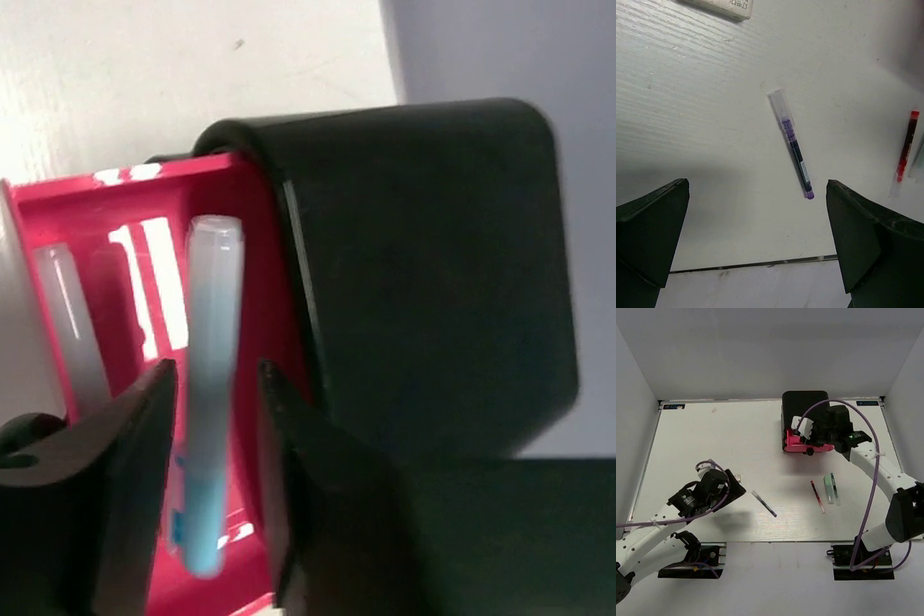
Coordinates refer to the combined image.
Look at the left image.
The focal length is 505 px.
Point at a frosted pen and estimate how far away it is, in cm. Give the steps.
Position in the image: (69, 321)
Edge pixels: (57, 332), (91, 322)
Size in the image = sqrt((91 - 57)^2 + (332 - 322)^2) = 35 px
Physical size: about 1.1 cm
Distance from the camera = focal length * physical size / size in the image = 505 * 1.1 / 35 = 15.9 cm
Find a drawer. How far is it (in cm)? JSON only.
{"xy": [114, 211], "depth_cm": 18.6}
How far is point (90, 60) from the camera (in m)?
0.307
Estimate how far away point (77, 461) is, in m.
0.075
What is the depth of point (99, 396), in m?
0.159
